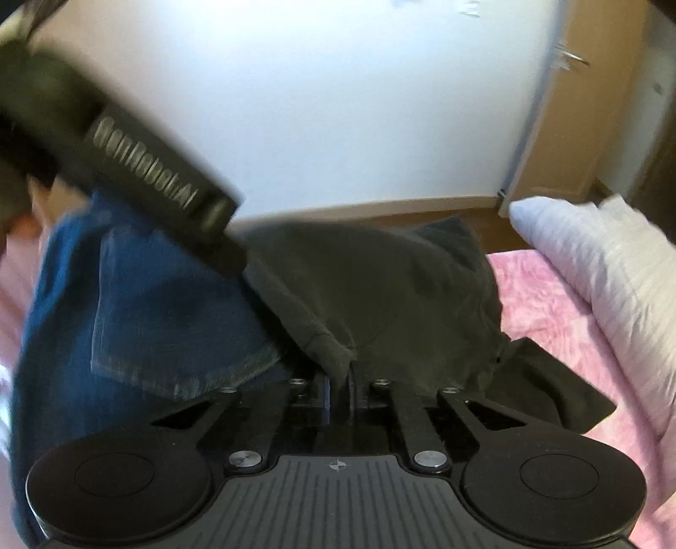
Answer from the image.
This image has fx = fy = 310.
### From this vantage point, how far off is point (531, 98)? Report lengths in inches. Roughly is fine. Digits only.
39

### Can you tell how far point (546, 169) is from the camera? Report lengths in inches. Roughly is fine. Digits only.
48

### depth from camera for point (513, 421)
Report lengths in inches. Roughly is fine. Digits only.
3

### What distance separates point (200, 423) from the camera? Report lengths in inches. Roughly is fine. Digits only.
3

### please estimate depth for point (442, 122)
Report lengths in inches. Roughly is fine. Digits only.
42

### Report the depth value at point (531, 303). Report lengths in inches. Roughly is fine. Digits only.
18

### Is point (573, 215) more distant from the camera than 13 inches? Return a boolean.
true

